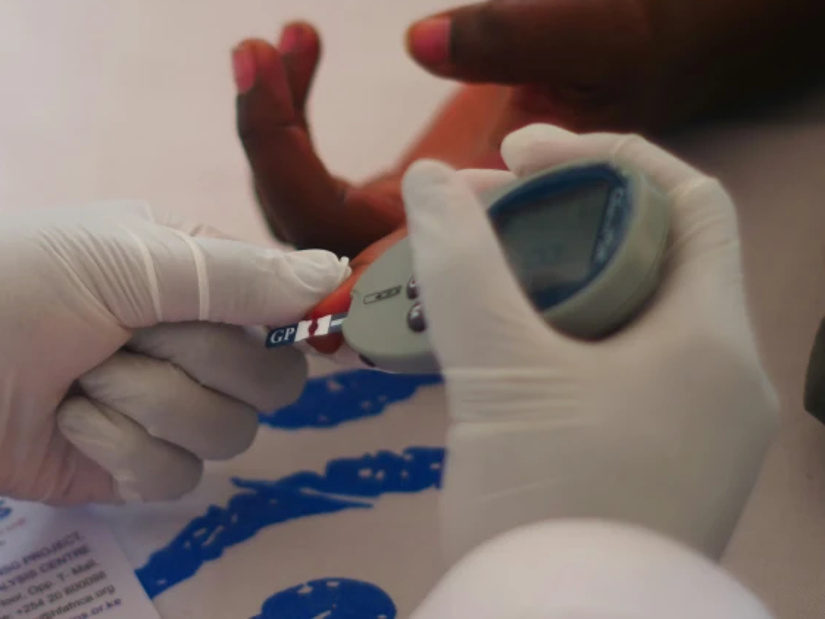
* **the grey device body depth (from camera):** 11 inches
